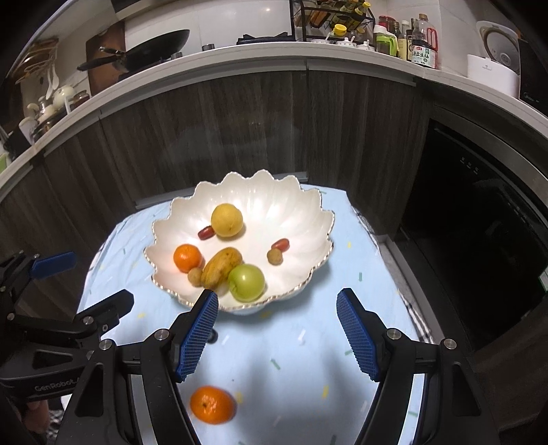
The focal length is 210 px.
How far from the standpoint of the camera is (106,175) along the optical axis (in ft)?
1.63

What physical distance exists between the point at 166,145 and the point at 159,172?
0.09 meters

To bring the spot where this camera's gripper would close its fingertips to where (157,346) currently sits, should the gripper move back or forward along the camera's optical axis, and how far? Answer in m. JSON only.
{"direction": "back", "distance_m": 0.064}

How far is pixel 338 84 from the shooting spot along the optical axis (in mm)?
433

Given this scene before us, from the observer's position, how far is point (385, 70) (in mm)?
396

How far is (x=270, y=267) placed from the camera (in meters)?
0.31

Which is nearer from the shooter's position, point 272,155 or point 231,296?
point 231,296

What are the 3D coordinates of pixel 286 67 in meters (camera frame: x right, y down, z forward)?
(0.021, -0.410, 0.396)

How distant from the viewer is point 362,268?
295 mm

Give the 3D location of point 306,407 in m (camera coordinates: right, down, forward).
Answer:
(0.031, 0.187, 0.171)

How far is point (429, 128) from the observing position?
47.3cm

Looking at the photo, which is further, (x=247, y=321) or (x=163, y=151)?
(x=163, y=151)

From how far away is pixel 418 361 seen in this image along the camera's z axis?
0.193ft

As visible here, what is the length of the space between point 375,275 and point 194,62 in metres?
0.57

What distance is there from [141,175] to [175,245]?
0.38 metres

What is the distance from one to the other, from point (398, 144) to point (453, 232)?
0.34 metres

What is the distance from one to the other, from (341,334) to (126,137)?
677mm

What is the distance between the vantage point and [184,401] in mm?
176

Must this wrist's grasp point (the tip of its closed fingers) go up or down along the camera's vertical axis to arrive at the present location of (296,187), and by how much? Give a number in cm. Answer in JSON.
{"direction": "up", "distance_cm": 12.2}

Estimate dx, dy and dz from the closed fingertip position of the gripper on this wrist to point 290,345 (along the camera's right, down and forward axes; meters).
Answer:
(0.015, 0.095, 0.101)

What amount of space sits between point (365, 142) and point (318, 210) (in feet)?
1.31

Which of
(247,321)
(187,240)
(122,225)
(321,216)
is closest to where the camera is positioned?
(247,321)

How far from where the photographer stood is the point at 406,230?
73.9 centimetres

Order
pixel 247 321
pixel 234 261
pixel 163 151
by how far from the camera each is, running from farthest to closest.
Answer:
pixel 163 151 > pixel 234 261 > pixel 247 321

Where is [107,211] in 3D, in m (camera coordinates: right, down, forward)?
(-0.621, -0.089, 0.587)

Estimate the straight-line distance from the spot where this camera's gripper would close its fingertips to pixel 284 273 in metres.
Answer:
0.17

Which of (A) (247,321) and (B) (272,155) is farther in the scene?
(B) (272,155)
